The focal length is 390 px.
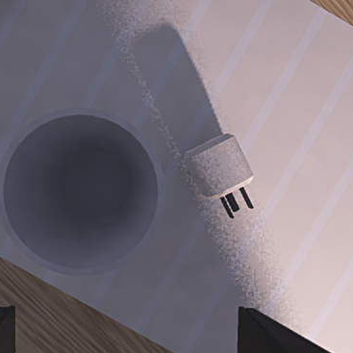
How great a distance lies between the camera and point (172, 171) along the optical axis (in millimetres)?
254

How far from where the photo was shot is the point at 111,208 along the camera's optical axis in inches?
9.71

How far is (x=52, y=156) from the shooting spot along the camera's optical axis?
202mm

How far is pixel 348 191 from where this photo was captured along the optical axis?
26.8 cm

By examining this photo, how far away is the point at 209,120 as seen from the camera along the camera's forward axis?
10.08 inches

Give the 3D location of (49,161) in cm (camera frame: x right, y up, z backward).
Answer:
(-6.8, 0.8, -20.2)

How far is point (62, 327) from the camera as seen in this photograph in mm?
250

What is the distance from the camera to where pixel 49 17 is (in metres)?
0.242

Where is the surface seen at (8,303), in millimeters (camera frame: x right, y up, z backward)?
(-111, -84, -245)

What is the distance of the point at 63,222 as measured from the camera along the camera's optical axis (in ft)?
0.682

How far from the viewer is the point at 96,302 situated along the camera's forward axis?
25.2 cm
